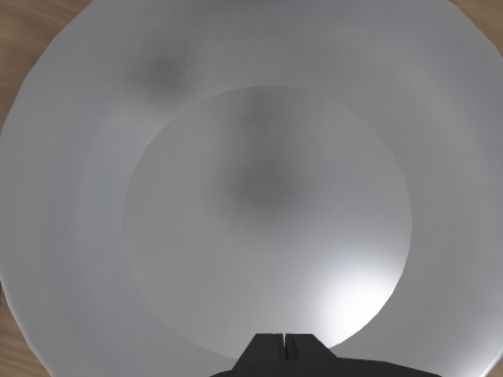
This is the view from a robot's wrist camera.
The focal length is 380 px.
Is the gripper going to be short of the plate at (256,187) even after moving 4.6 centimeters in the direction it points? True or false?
true
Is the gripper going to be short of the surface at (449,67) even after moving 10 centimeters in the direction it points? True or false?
false
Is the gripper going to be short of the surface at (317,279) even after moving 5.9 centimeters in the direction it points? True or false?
true
